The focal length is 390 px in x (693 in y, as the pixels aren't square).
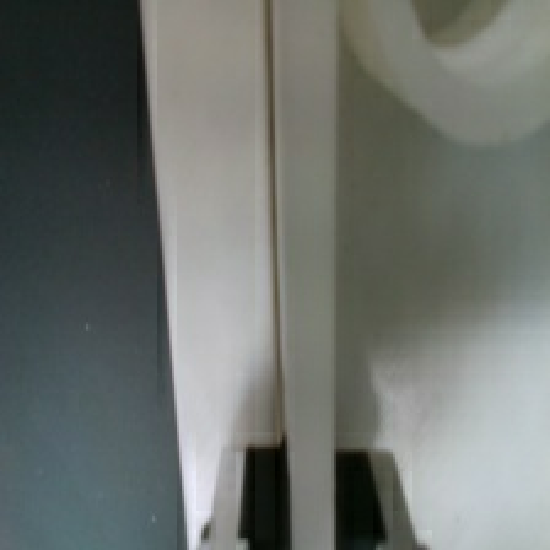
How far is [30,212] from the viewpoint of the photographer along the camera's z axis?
10.4 cm

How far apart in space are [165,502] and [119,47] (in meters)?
0.073

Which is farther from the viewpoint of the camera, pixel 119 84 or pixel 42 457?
pixel 42 457

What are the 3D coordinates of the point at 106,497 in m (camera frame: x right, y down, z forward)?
(-0.053, 0.039, 0.120)

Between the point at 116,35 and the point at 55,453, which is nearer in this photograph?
the point at 116,35

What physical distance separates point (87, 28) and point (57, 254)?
3.5 cm

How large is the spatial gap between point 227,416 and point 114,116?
5.1cm

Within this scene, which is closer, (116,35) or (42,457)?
(116,35)

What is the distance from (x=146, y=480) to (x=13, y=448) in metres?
0.042

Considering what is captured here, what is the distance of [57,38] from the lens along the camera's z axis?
0.095 m

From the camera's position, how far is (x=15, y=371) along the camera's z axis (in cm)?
11.4

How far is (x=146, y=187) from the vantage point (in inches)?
3.48

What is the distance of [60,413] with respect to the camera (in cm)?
11.5

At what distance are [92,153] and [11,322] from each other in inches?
1.56

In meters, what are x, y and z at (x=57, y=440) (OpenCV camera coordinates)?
(-0.067, 0.029, 0.118)

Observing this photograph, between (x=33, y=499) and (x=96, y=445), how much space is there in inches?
1.04

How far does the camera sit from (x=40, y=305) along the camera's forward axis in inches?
4.28

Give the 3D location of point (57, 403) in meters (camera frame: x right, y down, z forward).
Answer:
(-0.065, 0.022, 0.115)

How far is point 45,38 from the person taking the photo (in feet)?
0.311

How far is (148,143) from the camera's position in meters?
0.082

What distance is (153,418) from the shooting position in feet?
0.367
